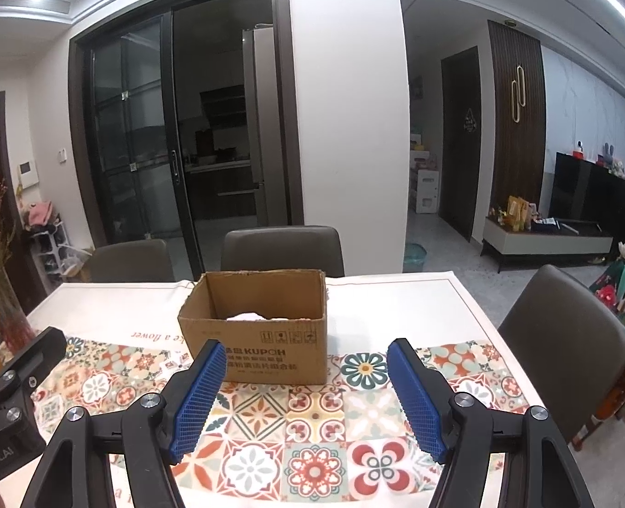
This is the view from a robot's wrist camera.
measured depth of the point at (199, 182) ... 340 centimeters.
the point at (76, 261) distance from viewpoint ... 152 centimeters.
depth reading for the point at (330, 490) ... 28 centimeters.
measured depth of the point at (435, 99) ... 310 centimeters.
